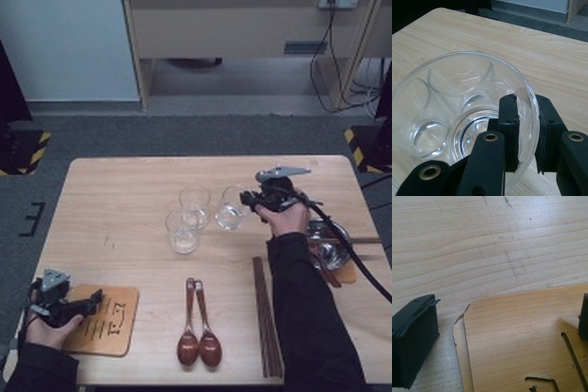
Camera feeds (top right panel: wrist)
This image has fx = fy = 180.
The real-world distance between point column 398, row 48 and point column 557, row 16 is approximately 52.3 inches.
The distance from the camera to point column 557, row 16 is 54.3 inches.
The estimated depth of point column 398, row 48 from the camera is 17.0 inches.
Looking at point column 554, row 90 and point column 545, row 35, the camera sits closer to point column 554, row 90.
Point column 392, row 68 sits 15.1 inches from the camera.
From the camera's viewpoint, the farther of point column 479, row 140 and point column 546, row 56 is point column 546, row 56.
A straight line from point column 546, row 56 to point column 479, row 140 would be 10.9 inches long.
